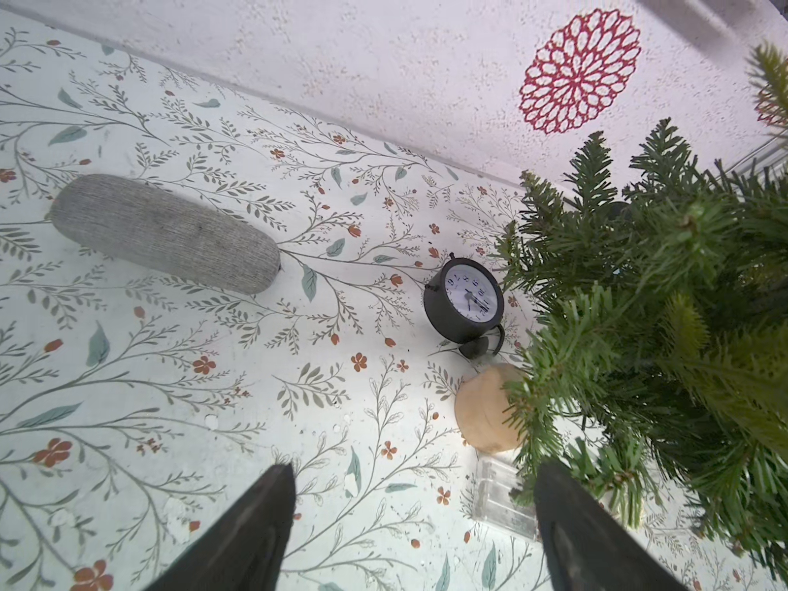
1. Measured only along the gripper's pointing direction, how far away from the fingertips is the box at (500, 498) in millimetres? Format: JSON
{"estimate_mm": 135}
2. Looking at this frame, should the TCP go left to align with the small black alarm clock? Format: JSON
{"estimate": false}
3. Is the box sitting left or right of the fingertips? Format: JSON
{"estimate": "right"}
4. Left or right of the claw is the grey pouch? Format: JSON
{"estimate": "left"}
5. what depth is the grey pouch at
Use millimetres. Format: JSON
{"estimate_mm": 260}
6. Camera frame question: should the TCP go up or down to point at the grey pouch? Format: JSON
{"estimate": "up"}
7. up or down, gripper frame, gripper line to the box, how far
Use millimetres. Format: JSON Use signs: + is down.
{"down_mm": 217}
